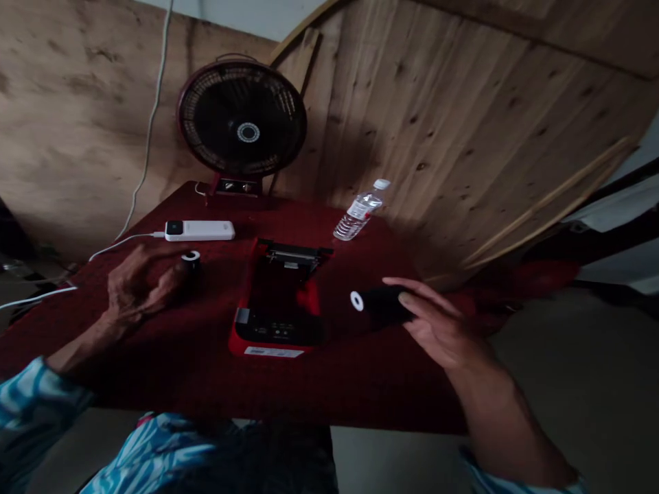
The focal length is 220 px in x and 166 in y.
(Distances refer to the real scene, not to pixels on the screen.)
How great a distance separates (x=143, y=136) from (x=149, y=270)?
32.23 inches

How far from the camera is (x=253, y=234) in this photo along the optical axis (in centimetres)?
54.0

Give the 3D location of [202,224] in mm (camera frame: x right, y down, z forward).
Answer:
(-294, -68, 458)

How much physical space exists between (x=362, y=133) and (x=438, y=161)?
345mm

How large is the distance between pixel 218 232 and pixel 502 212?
1.323m

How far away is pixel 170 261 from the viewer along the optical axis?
206 millimetres

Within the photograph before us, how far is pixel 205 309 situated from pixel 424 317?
0.308 metres

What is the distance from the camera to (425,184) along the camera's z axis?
1.013m

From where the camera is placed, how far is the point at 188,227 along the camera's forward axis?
43.8cm

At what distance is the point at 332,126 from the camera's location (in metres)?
0.737

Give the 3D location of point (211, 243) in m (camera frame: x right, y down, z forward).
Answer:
(-0.273, -0.011, 0.461)

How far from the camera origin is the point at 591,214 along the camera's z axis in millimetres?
1592

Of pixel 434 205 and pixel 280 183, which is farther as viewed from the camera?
pixel 434 205

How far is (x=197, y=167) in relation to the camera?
75.7 cm

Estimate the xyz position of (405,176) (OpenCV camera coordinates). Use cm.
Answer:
(28.6, -37.3, 96.0)

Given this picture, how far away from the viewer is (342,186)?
913 mm

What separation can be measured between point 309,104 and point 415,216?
74.1 centimetres

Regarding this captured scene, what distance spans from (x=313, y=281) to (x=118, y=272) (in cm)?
27.0

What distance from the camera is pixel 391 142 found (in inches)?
33.13
